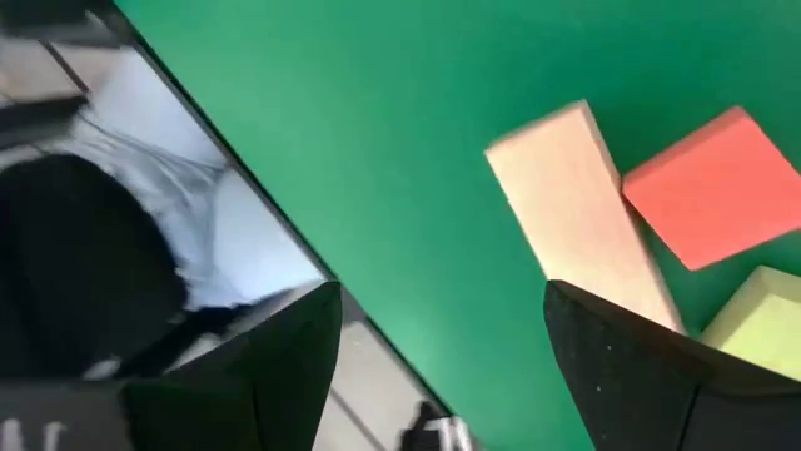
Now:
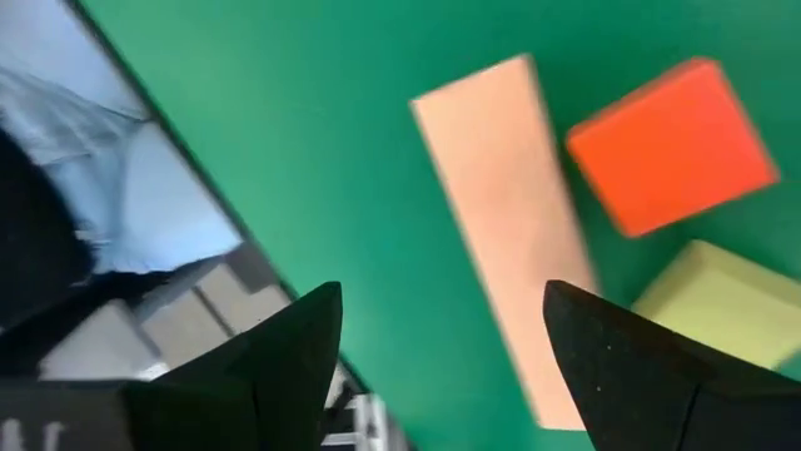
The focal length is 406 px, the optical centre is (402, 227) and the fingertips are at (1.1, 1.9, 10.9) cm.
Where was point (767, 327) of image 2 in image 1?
out of view
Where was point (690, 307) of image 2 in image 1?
[752, 329]
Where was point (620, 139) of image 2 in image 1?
[676, 185]
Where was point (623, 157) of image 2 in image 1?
[682, 201]
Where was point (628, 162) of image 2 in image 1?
[687, 206]
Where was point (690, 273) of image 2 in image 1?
[753, 298]
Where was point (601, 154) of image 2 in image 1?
[661, 199]
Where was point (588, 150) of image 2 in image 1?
[643, 196]
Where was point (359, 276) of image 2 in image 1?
[437, 309]
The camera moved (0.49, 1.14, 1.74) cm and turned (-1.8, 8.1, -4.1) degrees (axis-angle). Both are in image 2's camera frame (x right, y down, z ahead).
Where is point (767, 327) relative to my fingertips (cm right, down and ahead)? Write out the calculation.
In image 1: out of view, so can't triangulate
Depth ≈ 10.3 cm
Right of the camera ≈ 9.4 cm
Down from the camera ≈ 2.6 cm
From the fingertips = (right, down, depth) - fingertips = (9.4, 2.6, 10.3) - (1.1, 1.9, 10.9) = (8.3, 0.7, -0.6) cm
Is that point where the fingertips would close? no
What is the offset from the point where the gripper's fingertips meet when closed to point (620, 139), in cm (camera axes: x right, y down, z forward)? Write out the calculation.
In image 1: (676, 185)
Lens distortion: small
With the camera's turn undone = (676, 185) rotated by (1.8, -8.1, 4.1) degrees = (602, 192)
Disparity in y = 192 - 139 = 53 px
Pixels from centre = 192 - 227 = -35 px
Depth = (focal length * move down - pixels from centre * move ahead) / disparity = (406 * 1.14 - (-35) * 1.74) / 53 = (462.84 - (-60.9)) / 53 = 523.74 / 53 = 9.9 cm
Right of the camera = (x - centre x) * depth / focal length = (620 - 402) * 9.9 / 406 = 5.3 cm
Down from the camera = (y - centre y) * depth / focal length = (139 - 227) * 9.9 / 406 = -2.1 cm
From the fingertips = (right, down, depth) - fingertips = (5.3, -2.1, 9.9) - (1.1, 1.9, 10.9) = (4.2, -4.0, -1.0) cm
Is that point where the fingertips would close? no
